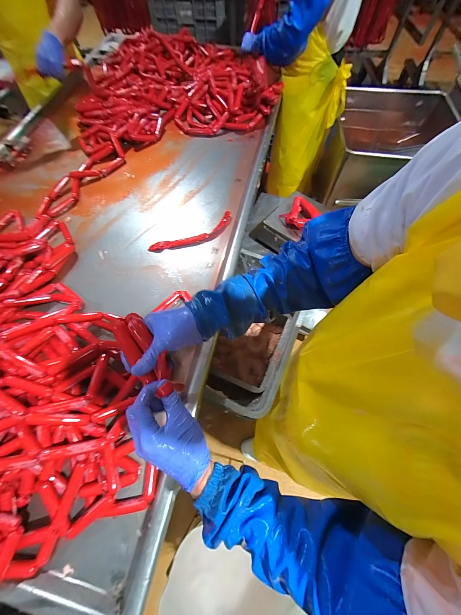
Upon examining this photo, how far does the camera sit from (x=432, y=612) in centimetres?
18.5

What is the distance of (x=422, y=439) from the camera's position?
193 millimetres

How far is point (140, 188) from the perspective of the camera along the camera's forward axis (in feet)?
3.072

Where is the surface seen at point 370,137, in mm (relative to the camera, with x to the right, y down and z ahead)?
(1015, -1231, 1729)

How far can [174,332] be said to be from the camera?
1.126 ft

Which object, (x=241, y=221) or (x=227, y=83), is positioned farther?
(x=227, y=83)

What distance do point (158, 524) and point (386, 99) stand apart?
2.385 meters

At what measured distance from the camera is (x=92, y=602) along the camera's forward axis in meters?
0.431

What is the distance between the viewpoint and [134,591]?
429 mm

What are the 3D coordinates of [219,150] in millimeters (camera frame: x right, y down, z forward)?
(-46, -671, 1021)

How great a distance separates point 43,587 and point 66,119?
1747mm

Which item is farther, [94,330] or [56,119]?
[56,119]

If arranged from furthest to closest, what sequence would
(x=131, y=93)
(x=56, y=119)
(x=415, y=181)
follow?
(x=56, y=119), (x=131, y=93), (x=415, y=181)

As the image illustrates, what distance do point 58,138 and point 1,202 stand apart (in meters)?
0.443

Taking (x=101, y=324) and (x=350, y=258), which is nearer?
(x=350, y=258)

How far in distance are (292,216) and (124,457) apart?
858 mm

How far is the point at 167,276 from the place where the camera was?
75.2cm

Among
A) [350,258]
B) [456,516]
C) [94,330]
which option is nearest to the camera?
[456,516]

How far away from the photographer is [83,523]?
460mm

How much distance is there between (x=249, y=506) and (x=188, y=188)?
3.186 ft

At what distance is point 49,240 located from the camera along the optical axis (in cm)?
80.1

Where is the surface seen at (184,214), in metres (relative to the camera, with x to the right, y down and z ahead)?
(-0.170, -0.342, 0.876)

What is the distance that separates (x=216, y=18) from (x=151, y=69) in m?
0.807
